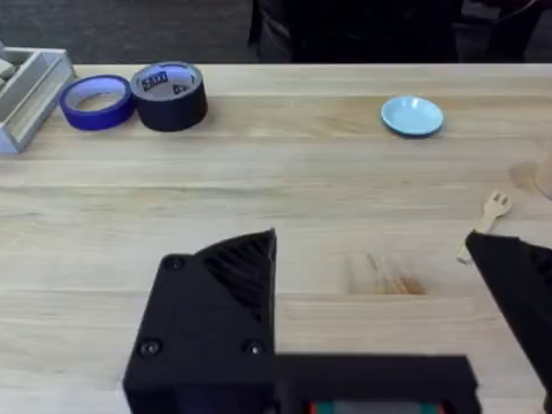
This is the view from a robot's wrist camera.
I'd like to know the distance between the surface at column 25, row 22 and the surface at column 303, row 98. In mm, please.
2955 millimeters
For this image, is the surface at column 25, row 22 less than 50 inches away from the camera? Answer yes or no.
No
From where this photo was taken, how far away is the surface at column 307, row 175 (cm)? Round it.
50 centimeters
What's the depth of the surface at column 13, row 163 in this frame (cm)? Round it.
52 centimeters
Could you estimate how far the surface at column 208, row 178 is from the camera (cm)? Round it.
50 centimeters
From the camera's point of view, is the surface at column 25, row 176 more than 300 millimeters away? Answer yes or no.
Yes
